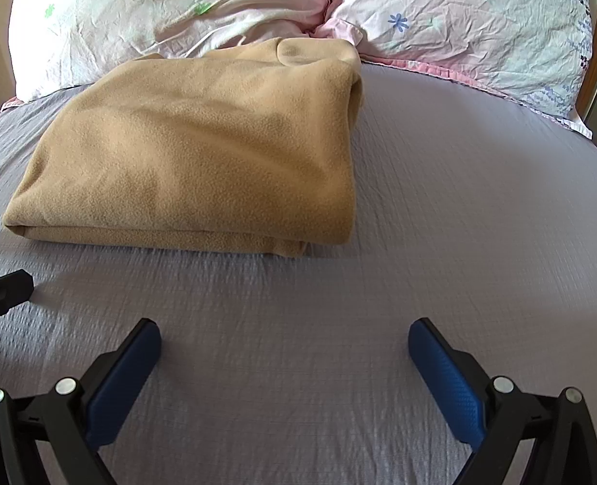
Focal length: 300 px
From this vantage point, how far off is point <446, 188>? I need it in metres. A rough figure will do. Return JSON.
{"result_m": 0.19}
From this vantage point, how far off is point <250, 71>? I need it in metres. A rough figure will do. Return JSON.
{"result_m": 0.17}
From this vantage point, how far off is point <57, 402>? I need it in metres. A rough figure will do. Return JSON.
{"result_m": 0.05}
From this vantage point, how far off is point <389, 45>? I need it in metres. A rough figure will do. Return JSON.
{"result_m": 0.32}
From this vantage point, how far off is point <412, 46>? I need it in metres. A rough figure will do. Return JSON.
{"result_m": 0.31}
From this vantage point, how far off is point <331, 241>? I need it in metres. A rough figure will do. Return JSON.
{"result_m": 0.12}
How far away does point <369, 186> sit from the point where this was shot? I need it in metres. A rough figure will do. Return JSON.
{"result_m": 0.18}
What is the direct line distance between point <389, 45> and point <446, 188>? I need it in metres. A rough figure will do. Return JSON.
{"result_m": 0.26}
